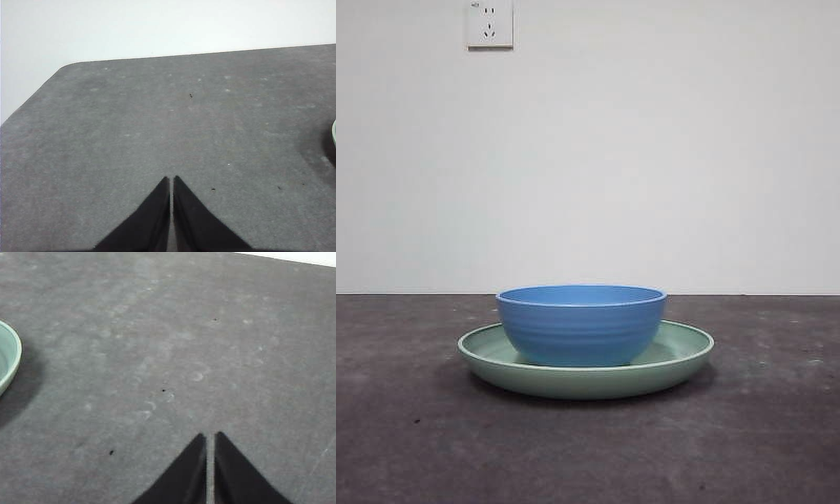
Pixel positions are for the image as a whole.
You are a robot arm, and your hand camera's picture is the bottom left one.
> Please report the distance between the lens and the spot at (149, 442). Roughly is fine.
~28 centimeters.
> How far are the spot at (149, 442) and the spot at (79, 334) from each other? Roughly is fine.
~18 centimeters.
> From the camera's point of view, which is nearer: the spot at (138, 337) or the spot at (211, 485)?
The spot at (211, 485).
> How far away does the spot at (79, 334) sit from the point where this was shot? Roughly is fine.
~41 centimeters.
> From this vantage point, how far off is the spot at (148, 444)? Roughly is fine.
~28 centimeters.
> If I'm looking through this camera, how far away is the spot at (178, 330)? Roughly is fine.
~43 centimeters.
